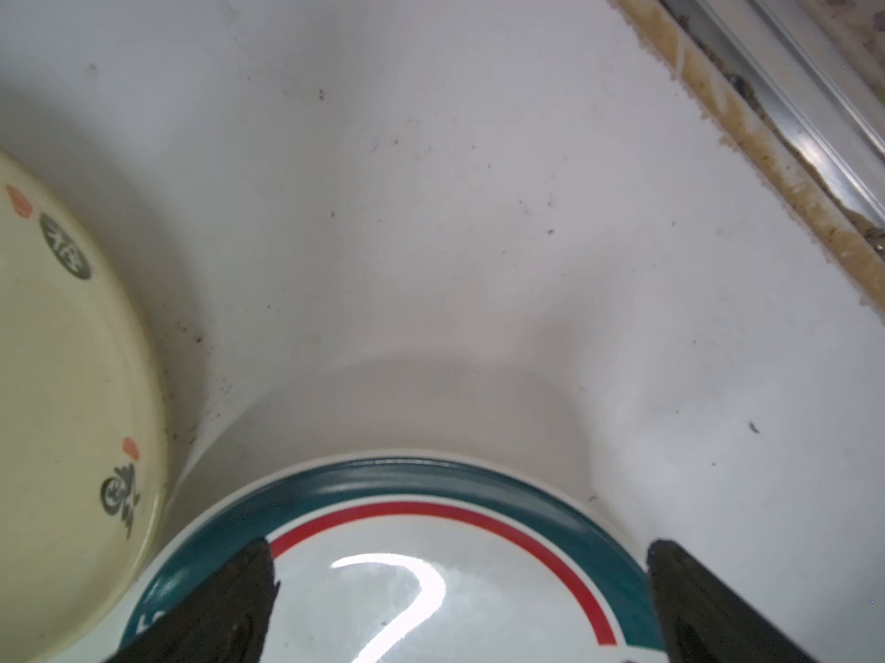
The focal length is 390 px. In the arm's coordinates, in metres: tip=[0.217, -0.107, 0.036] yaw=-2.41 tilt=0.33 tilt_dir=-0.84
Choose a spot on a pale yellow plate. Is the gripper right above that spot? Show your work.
Pale yellow plate: at (34, 426)
Spot straight below the gripper: (452, 505)
Gap right in the picture ≈ -0.128 m
Gap up in the picture ≈ 0.022 m
Picture right, in the arm's axes = (cos(yaw), sin(yaw)) = (cos(-2.41), sin(-2.41)) = (-0.744, -0.668)
Picture up, in the arm's axes = (-sin(yaw), cos(yaw)) = (0.668, -0.744)
Move = gap right * picture right + gap up * picture up = -0.128 * (-0.744, -0.668) + 0.022 * (0.668, -0.744) = (0.110, 0.069) m
New position = tip + move = (0.217, -0.107) + (0.110, 0.069) = (0.327, -0.038) m
Length of the move = sqrt(0.110^2 + 0.069^2) = 0.130 m
Lined up (within 0.02 m)? 0.130 >= 0.02, so no
